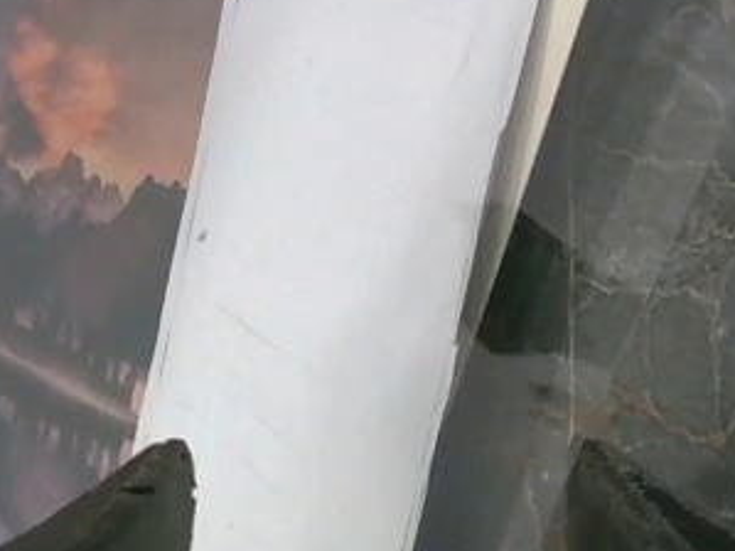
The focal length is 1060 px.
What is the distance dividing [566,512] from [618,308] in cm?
3.4

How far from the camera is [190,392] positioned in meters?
0.238

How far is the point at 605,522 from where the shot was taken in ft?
0.405

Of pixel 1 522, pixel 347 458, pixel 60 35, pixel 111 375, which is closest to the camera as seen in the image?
pixel 347 458

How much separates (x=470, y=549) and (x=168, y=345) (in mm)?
98

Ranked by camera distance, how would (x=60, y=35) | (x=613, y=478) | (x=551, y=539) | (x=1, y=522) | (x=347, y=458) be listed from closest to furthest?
(x=613, y=478), (x=551, y=539), (x=347, y=458), (x=1, y=522), (x=60, y=35)

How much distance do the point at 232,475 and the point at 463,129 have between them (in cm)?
8.8

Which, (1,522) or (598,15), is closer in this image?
(598,15)

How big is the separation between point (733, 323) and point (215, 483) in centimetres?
11.6

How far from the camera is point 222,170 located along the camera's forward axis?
0.244 m

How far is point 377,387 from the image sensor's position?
188 millimetres

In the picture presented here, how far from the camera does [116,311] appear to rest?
27.5cm

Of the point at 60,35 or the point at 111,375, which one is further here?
the point at 60,35

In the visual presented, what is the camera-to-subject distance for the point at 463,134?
0.182m

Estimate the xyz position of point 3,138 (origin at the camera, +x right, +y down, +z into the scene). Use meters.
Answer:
(-0.124, -0.046, 0.367)

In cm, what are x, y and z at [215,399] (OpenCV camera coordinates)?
(-3.3, 2.7, 23.0)

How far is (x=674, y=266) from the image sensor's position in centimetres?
16.7

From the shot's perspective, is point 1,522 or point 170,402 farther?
point 1,522

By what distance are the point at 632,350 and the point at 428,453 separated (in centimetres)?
3.7

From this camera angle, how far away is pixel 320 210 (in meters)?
0.211

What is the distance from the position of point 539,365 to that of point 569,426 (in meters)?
0.013

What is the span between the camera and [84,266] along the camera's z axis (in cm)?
29.5

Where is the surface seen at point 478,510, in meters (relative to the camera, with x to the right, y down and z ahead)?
(0.020, 0.041, 0.185)
